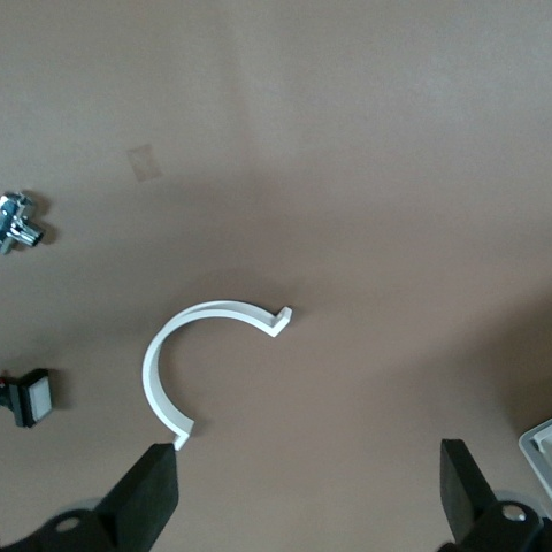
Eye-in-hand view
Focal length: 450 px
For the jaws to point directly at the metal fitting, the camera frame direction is up.
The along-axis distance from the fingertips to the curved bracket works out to 28 cm.
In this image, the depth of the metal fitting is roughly 39 cm.
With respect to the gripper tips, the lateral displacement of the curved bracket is 18 cm left.
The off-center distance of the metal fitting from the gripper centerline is 28 cm left.
